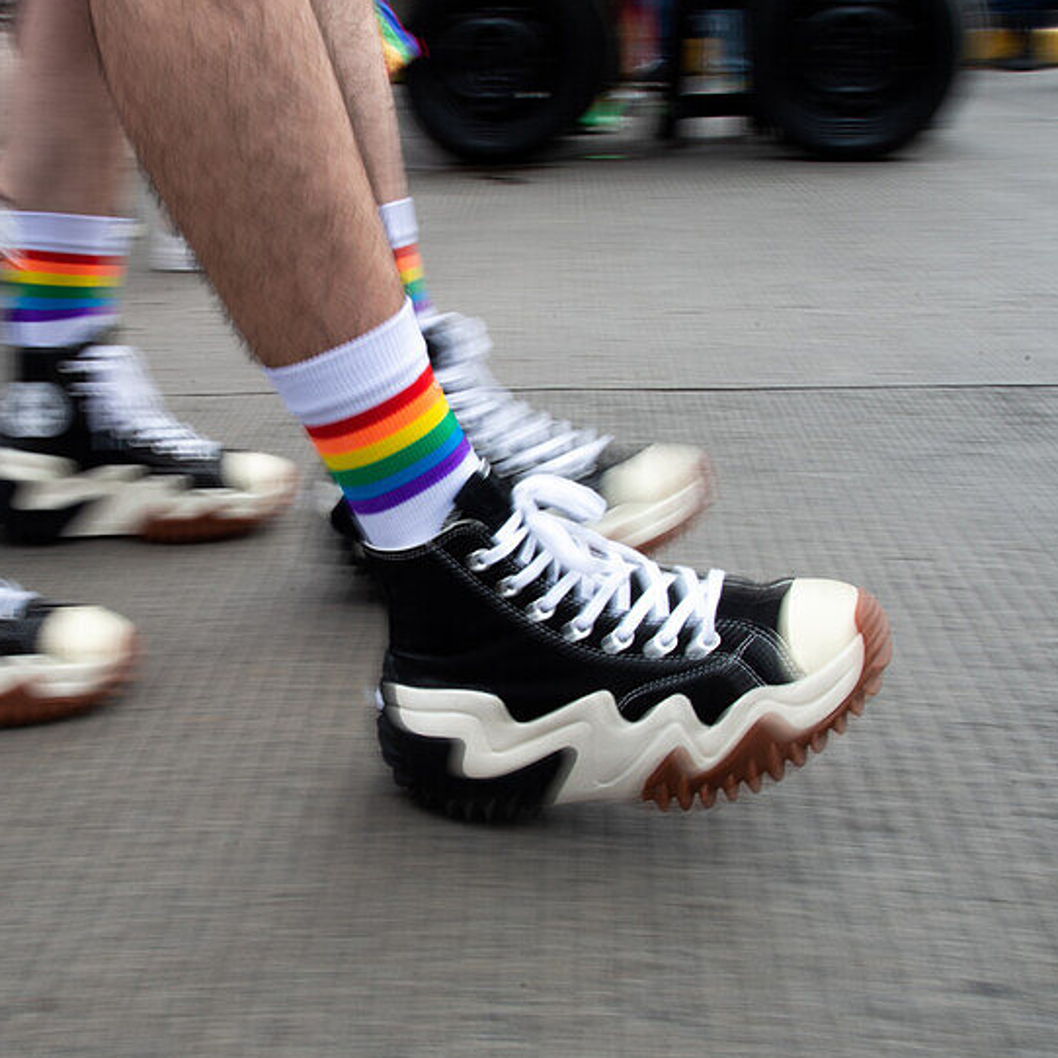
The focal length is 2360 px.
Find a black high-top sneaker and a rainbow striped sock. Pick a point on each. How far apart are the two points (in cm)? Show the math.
Black high-top sneaker: pixel (604, 662), depth ~ 153.0 cm
Rainbow striped sock: pixel (383, 430), depth ~ 151.1 cm
Offset in the image plane ~ 20.8 cm
Depth offset = 153.0 - 151.1 = 1.9 cm
Total distance = sqrt(offset in the image plane**2 + depth offset**2) = sqrt(20.8**2 + 1.9**2) = 20.9 cm
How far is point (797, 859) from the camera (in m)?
1.52
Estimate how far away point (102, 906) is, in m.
1.50
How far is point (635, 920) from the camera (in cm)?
145.6
